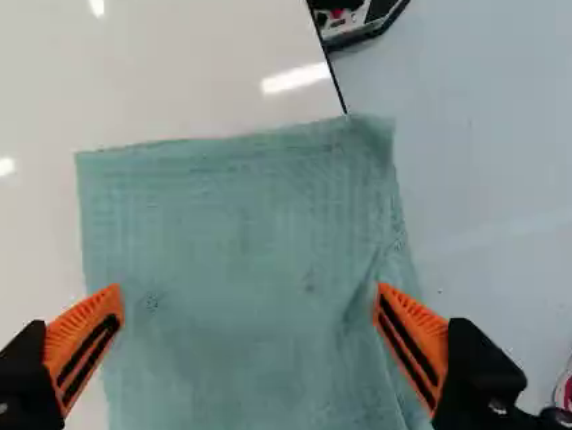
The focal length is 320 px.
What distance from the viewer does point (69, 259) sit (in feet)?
0.602

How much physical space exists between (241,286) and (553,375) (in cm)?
126.0

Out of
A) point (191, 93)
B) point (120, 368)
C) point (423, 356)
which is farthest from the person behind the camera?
point (191, 93)

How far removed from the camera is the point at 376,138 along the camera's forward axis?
0.187 m

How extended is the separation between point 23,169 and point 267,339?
7.28 inches

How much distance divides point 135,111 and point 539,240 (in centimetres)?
122.5

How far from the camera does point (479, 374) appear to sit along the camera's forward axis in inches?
4.50

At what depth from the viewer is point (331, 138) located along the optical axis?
0.188 meters

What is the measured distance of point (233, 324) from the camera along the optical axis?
0.182 metres

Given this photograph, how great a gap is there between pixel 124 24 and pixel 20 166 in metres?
0.113

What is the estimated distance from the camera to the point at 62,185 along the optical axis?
186 mm

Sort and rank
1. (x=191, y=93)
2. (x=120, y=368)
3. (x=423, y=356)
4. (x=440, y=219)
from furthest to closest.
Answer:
(x=440, y=219) → (x=191, y=93) → (x=120, y=368) → (x=423, y=356)

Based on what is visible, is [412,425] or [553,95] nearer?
[412,425]

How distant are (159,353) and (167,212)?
0.083m

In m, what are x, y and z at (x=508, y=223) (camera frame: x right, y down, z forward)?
(0.663, 0.024, 1.054)

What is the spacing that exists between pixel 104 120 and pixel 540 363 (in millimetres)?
1309

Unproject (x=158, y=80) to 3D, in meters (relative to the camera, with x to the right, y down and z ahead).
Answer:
(-0.082, -0.086, 0.196)

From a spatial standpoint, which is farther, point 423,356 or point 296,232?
point 296,232

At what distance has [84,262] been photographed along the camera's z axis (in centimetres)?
17.8

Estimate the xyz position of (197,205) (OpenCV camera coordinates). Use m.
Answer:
(-0.051, -0.006, 0.179)

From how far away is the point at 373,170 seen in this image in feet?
0.621

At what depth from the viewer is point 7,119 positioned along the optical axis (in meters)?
0.184
